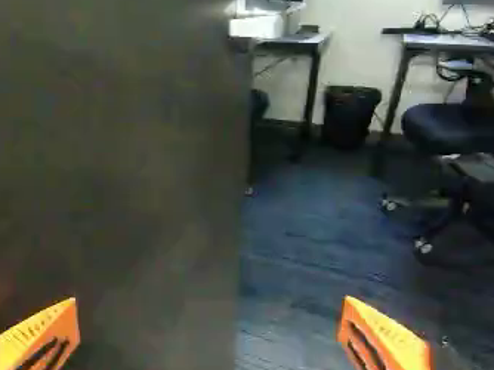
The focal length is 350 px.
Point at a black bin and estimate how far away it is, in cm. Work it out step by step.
Location: (351, 104)
Opposite edges: (349, 148), (354, 86)
Size in pixels = √((354 − 349)² + (148 − 86)²) = 62 px
Actual size ≈ 42.2 cm
Depth = focal length × actual size ÷ size in pixels = 350 × 42.2 ÷ 62 = 238.2 cm
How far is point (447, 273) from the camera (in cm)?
147.1
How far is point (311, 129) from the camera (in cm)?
280.9
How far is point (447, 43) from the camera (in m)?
1.819
